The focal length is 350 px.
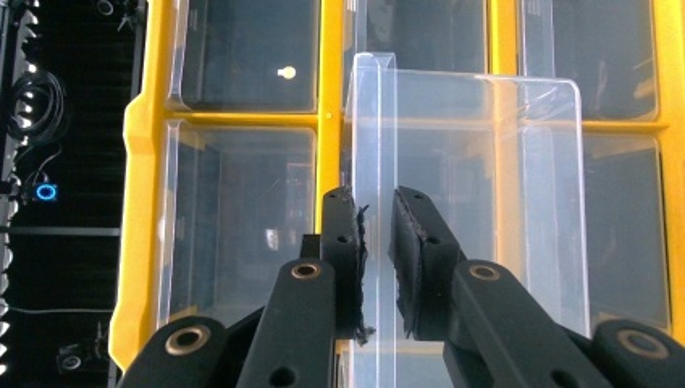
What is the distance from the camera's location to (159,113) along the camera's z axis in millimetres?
182

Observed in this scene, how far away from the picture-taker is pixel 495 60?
19.1 cm

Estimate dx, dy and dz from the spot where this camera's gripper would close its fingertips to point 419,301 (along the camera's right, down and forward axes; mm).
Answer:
(8, 17, -35)

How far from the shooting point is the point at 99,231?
1.794m

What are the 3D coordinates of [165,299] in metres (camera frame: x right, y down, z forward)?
(-0.089, 0.053, 0.176)

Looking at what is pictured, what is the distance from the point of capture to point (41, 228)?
173.6 cm

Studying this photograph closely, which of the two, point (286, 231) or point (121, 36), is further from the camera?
point (121, 36)

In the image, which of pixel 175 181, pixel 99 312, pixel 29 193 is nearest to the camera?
pixel 175 181

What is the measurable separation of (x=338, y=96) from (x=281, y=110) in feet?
0.108

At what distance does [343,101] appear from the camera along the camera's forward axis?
18.9 cm

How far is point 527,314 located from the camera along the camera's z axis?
61mm

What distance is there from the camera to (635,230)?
0.191 metres

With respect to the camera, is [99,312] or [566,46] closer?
[566,46]

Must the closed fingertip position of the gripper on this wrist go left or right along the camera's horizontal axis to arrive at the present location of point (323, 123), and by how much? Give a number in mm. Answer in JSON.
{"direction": "left", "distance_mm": 20}

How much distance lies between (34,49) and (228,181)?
2095 millimetres

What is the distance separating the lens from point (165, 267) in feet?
0.582

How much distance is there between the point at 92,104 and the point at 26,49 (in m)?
0.325

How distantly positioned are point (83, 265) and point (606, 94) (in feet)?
7.247

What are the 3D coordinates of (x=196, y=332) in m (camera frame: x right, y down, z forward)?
(-0.025, 0.024, 0.060)

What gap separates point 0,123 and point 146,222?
1775 millimetres

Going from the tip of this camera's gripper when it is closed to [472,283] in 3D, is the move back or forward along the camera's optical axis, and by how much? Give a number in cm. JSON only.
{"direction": "back", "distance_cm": 4.4}

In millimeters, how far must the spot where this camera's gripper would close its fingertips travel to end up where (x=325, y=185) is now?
74

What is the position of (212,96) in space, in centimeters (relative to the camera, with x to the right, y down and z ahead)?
(-7.3, -5.5, 19.7)

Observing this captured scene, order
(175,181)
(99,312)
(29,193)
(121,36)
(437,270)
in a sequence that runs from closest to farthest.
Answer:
(437,270), (175,181), (29,193), (99,312), (121,36)

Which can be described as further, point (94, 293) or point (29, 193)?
point (94, 293)

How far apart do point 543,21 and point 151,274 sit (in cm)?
24.3

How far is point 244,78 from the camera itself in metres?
0.200
